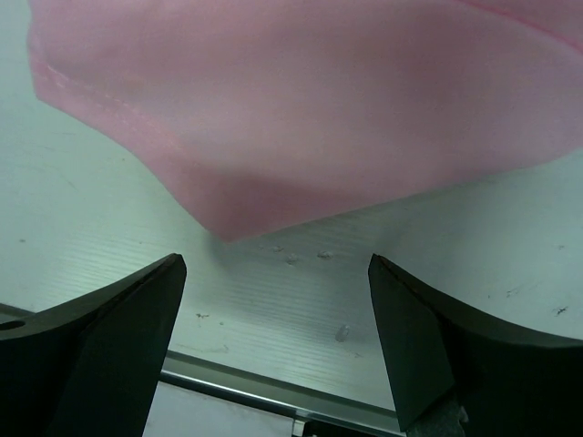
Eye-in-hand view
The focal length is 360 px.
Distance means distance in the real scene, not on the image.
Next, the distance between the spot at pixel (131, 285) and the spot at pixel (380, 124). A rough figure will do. 9cm
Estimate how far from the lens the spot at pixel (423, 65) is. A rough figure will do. 11cm
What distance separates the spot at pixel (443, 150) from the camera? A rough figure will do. 12cm
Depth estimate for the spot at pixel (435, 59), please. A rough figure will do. 10cm
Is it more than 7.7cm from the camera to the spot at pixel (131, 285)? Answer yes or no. yes
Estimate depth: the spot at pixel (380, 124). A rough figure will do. 12cm
